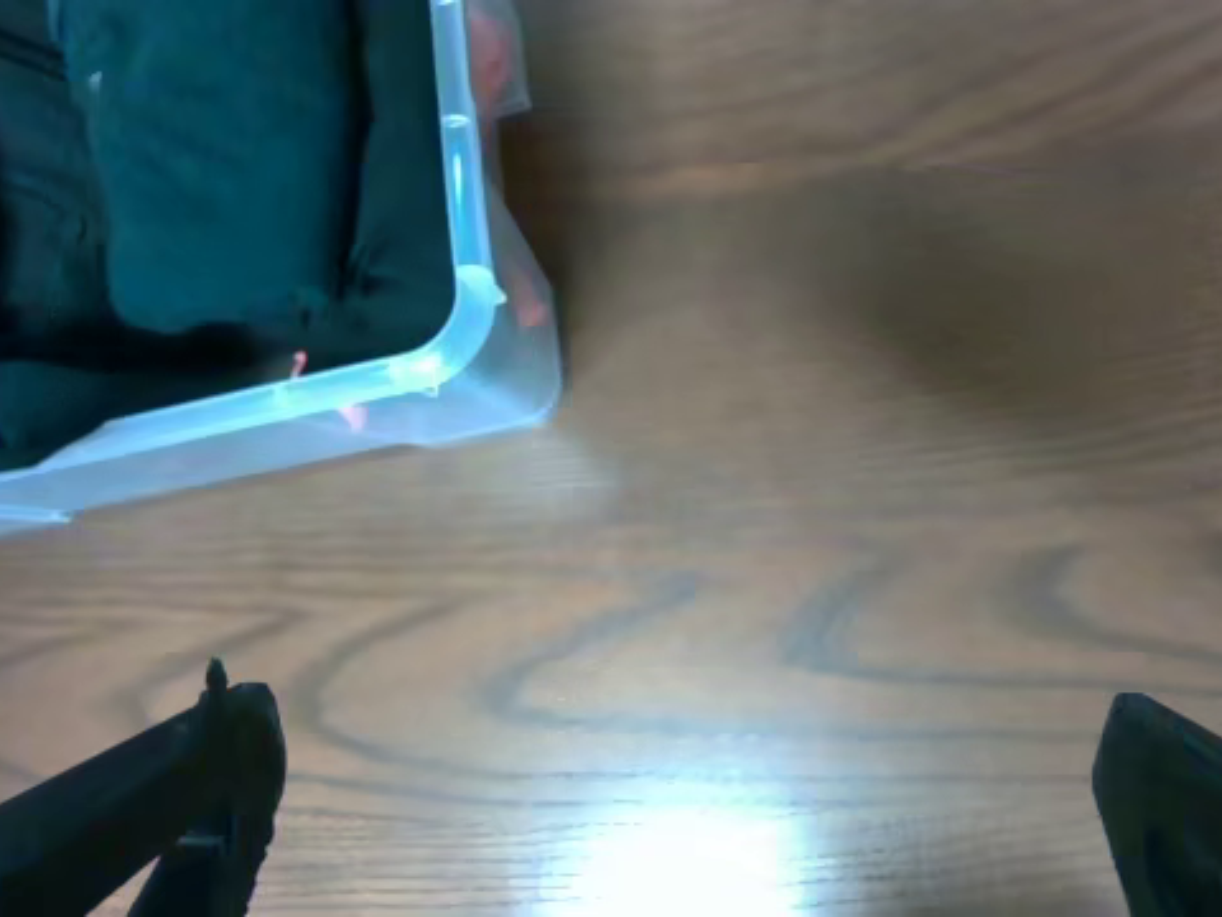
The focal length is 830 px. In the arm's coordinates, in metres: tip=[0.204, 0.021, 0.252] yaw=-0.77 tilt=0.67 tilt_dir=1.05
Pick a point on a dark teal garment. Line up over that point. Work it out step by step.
Dark teal garment: pixel (217, 169)
Where the gripper would land: (809, 674)
Offset right in the image: about -0.179 m
Offset up in the image: about 0.162 m
Image right, in the arm's axes = (cos(yaw), sin(yaw)) = (cos(-0.77), sin(-0.77)) = (0.718, -0.696)
Image up, in the arm's axes = (-sin(yaw), cos(yaw)) = (0.696, 0.718)
Move = offset right * image right + offset up * image up = -0.179 * (0.718, -0.696) + 0.162 * (0.696, 0.718) = (-0.016, 0.241) m
New position = tip + move = (0.204, 0.021) + (-0.016, 0.241) = (0.188, 0.262) m
Length of the move = sqrt((-0.016)^2 + 0.241^2) = 0.242 m
Lined up to begin with (within 0.02 m)? 0.242 >= 0.02, so no
